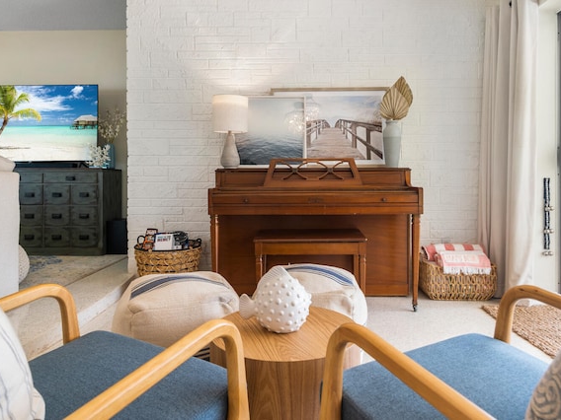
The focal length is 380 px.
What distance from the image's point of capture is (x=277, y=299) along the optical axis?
3.72 feet

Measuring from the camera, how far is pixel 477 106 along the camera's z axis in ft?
9.96

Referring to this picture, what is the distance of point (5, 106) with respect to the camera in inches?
171

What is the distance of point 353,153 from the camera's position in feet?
10.1

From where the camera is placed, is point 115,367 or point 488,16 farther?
point 488,16

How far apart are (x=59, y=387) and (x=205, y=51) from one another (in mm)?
2862

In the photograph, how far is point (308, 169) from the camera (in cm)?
277

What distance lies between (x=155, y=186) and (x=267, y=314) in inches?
91.4

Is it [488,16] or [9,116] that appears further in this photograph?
[9,116]

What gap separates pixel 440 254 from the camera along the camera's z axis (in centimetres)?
279

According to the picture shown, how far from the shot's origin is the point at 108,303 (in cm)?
266

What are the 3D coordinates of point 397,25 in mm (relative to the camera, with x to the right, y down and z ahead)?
(955, -1509, 3049)

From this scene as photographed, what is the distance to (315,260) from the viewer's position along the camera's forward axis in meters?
2.84

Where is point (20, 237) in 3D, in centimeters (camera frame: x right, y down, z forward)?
(-268, 28, 393)

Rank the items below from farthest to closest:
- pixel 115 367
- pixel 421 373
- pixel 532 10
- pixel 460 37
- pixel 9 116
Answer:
1. pixel 9 116
2. pixel 460 37
3. pixel 532 10
4. pixel 115 367
5. pixel 421 373

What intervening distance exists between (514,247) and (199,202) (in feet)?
7.87

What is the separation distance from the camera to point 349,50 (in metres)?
3.08

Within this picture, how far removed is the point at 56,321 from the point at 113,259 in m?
1.71

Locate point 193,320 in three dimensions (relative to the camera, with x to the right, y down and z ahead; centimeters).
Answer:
(-33, 42, 144)

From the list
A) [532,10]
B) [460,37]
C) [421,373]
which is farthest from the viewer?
[460,37]

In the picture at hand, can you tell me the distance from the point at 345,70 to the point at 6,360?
305 cm

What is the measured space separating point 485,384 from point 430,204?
245cm

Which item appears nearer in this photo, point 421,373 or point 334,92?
point 421,373
